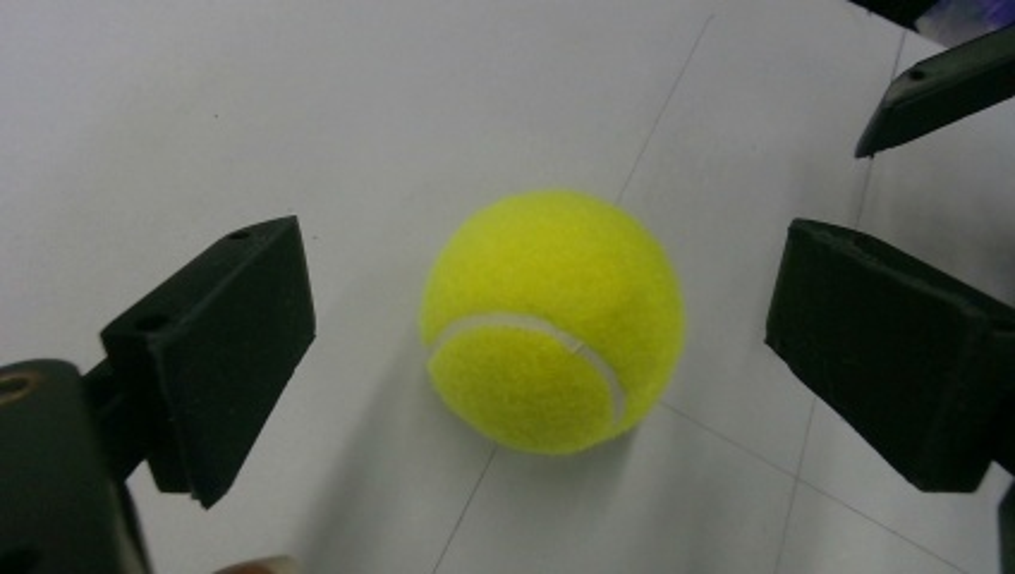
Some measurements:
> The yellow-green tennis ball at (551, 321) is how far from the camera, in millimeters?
I'd estimate 105 millimeters.
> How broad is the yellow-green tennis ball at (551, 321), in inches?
About 2.3 inches.
